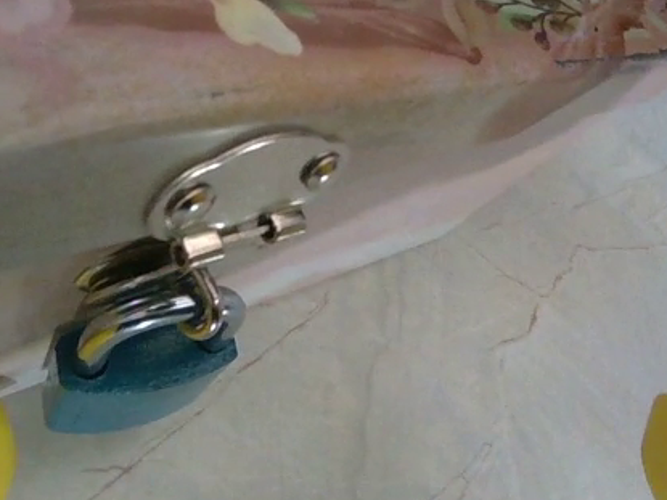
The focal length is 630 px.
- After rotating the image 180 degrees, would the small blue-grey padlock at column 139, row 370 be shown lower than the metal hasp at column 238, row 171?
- no
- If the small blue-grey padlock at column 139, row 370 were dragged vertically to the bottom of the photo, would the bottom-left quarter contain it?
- yes
